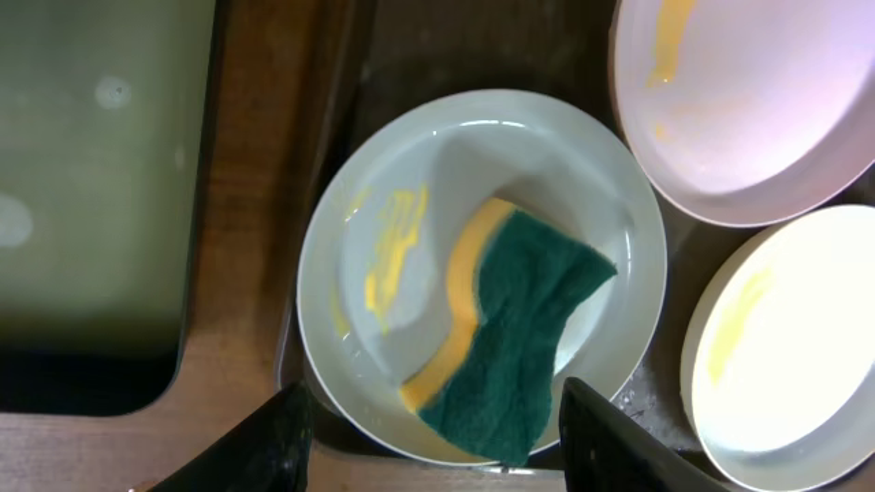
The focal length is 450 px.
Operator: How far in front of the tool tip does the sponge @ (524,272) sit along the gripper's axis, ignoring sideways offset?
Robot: Around 10.6 cm
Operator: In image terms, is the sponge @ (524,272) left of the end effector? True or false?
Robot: False
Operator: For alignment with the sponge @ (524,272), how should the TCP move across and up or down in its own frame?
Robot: Right: 4.0 cm and down: 2.7 cm
